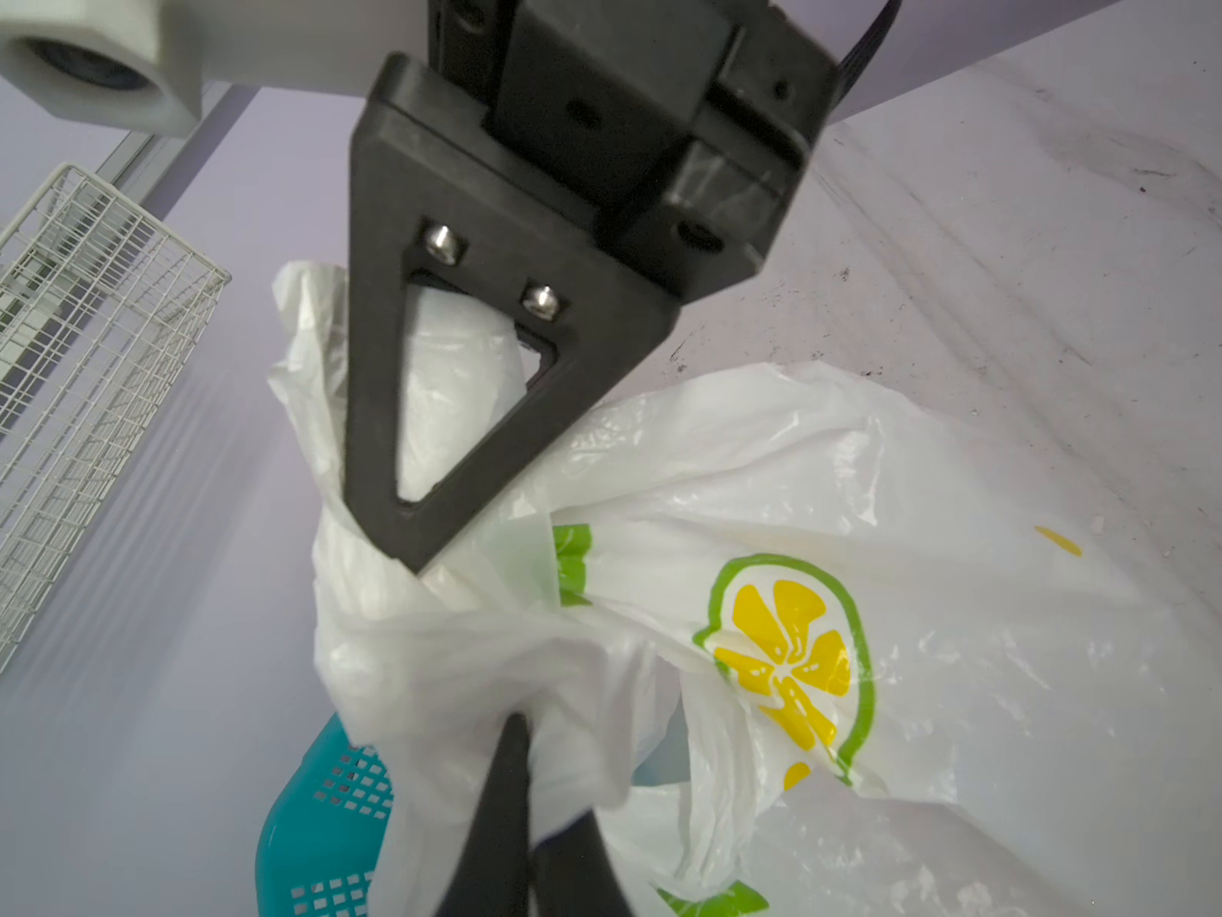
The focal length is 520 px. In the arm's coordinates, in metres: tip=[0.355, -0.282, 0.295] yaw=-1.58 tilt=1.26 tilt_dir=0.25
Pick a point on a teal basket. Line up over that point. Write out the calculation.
Teal basket: pixel (320, 842)
Where the gripper would land: (868, 853)
Offset right in the image ≈ -0.353 m
Offset up in the image ≈ 0.022 m
Image right, in the arm's axes = (cos(yaw), sin(yaw)) = (cos(-1.58), sin(-1.58)) = (-0.009, -1.000)
Image up, in the arm's axes = (-sin(yaw), cos(yaw)) = (1.000, -0.009)
Move = offset right × image right + offset up × image up = -0.353 × (-0.009, -1.000) + 0.022 × (1.000, -0.009) = (0.025, 0.353) m
Goal = tip + move = (0.355, -0.282) + (0.025, 0.353) = (0.380, 0.071) m
Length of the move = √(0.025² + 0.353²) = 0.354 m
Lined up to begin with (within 0.02 m)? 0.354 ≥ 0.02, so no
